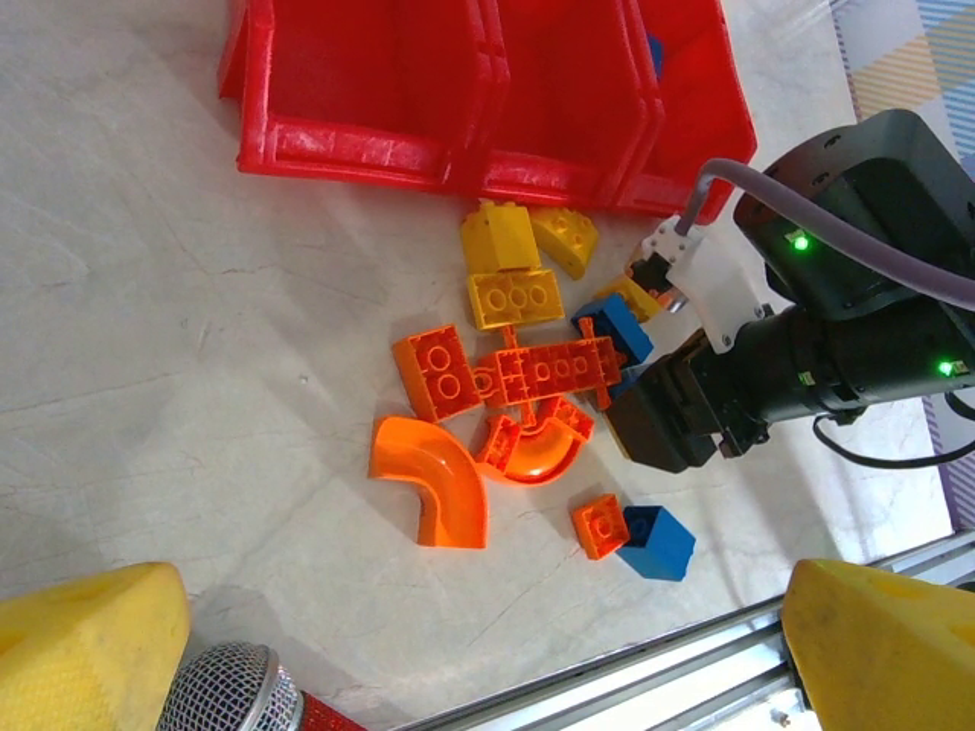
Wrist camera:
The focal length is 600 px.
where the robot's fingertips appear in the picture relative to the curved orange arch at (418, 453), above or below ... Below
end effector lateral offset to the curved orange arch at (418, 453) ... Left by 32 millimetres
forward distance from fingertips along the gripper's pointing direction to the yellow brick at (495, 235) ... 281 millimetres
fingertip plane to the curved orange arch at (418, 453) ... 195 millimetres
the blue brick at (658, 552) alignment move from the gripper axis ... Right by 112 millimetres; down by 194 millimetres
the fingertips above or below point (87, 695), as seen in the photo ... Above
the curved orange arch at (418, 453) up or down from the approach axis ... Down
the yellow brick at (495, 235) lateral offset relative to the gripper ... Right by 10 millimetres
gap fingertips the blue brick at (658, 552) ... 310 millimetres
